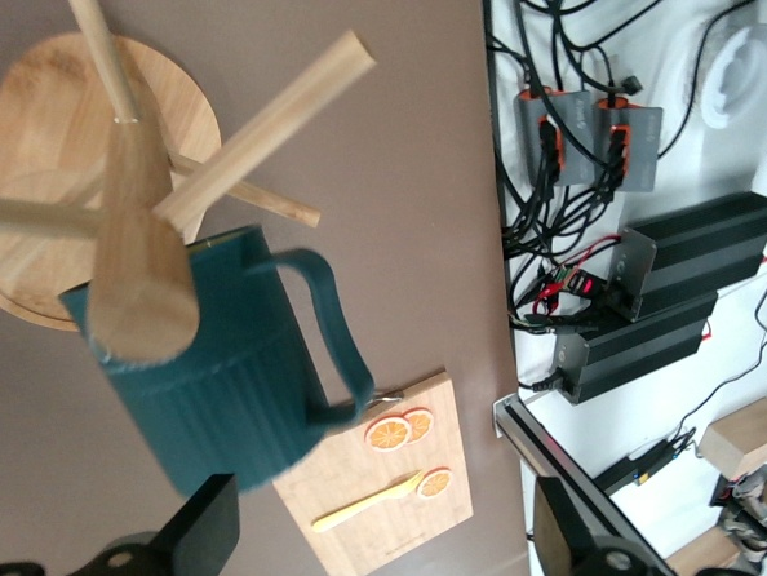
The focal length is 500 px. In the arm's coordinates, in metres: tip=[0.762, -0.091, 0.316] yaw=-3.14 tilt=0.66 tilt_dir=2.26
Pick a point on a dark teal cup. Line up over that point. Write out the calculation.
Dark teal cup: at (239, 407)
Spot straight below the gripper: (311, 365)
Offset right in the image: about -0.034 m
Offset up in the image: about 0.007 m, after correcting for the viewing angle (in raw pixels, the point is below the landing spot)
Image right, in the arm's axes = (cos(yaw), sin(yaw)) = (cos(-3.14), sin(-3.14)) = (-1.000, -0.002)
Image up, in the arm's axes = (-sin(yaw), cos(yaw)) = (0.002, -1.000)
Move = offset right * image right + offset up * image up = -0.034 * (-1.000, -0.002) + 0.007 * (0.002, -1.000) = (0.034, -0.007) m
Target = tip + move = (0.762, -0.091) + (0.034, -0.007) = (0.796, -0.098) m
Length of the move = sqrt(0.034^2 + (-0.007)^2) = 0.035 m
Already lined up (within 0.02 m)? 0.035 >= 0.02, so no
